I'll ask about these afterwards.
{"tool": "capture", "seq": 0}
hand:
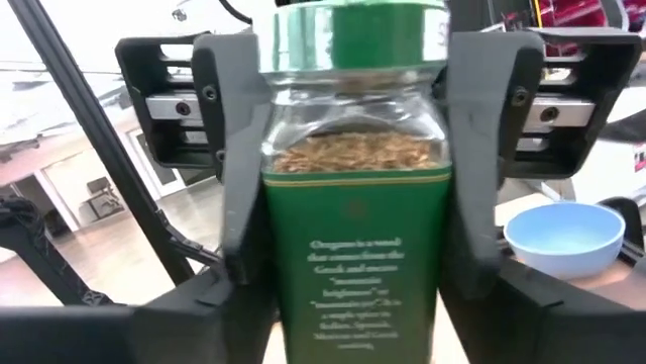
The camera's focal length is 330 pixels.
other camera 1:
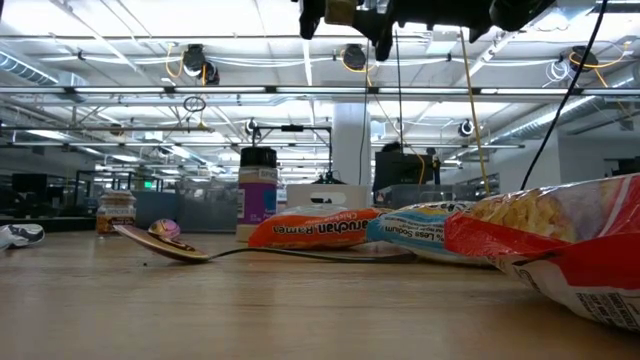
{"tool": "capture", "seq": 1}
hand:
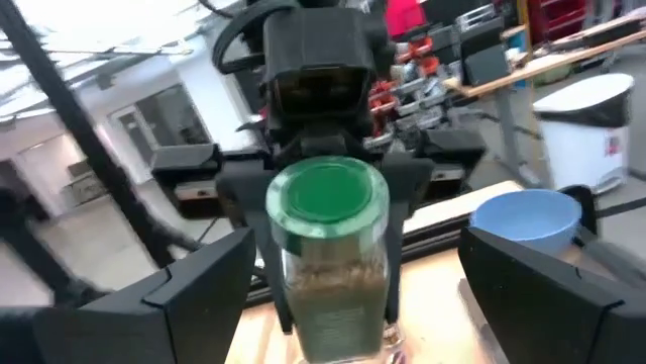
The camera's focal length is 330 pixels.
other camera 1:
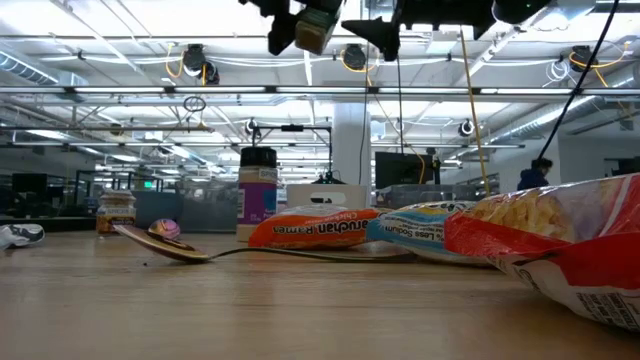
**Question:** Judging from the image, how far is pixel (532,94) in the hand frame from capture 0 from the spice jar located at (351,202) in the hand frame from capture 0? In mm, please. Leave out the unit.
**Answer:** 81

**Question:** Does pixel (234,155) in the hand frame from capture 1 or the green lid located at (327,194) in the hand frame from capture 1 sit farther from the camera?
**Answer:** pixel (234,155) in the hand frame from capture 1

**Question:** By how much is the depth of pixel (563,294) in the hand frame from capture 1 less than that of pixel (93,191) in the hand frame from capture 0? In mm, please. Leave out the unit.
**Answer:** 4328

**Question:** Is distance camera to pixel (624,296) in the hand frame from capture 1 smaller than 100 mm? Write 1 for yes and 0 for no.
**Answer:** 1

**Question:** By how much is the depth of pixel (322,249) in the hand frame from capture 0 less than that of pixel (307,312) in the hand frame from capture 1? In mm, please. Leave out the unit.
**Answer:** 61

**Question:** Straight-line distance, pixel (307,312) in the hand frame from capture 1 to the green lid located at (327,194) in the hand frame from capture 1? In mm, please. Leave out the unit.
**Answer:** 53

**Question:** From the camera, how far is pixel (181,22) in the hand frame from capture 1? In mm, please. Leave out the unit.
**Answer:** 4417

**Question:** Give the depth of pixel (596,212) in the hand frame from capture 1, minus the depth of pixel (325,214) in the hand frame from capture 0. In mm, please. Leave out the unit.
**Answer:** 502

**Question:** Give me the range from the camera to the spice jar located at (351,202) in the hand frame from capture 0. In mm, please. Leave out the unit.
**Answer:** 70

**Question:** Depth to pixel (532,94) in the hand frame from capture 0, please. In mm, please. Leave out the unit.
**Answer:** 107

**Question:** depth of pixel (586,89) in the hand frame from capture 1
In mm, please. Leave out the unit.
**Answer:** 1795

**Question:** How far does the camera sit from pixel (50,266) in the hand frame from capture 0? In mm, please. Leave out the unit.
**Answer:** 632

